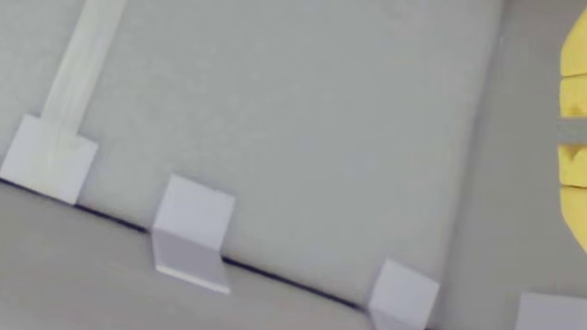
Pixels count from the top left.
> What's the camera's distance to pixel (180, 255) (centimeters)? A rough figure will do. Reply in plain English.
About 64 centimeters.
> is pixel (466, 306) behind pixel (138, 211) depth-wise
(yes/no)
yes
> the depth at pixel (76, 129) (centimeters)? A rough figure will do. Reply in plain English.
Somewhere near 61 centimeters.
> Compared to pixel (135, 6), how much farther from the lens is pixel (400, 80) (centimeters)? A rough figure will do. Reply in plain English.
That's about 15 centimeters.
> How far is pixel (247, 7) to pixel (180, 255) (centimeters)? A rough figure will do. Reply in plain English.
Roughly 27 centimeters.
> Measure pixel (466, 306) to pixel (135, 6), straight line. [centimeters] A rough figure will do. Reply in plain English.
~48 centimeters
> Find the depth of pixel (247, 7). [centimeters] A rough figure will do. Reply in plain English.
The camera is 70 centimeters from pixel (247, 7).
> How much distance lies between pixel (76, 129) and pixel (138, 211), point to point (centimeters)? A rough figure will do. Reply in plain English.
I get 10 centimeters.
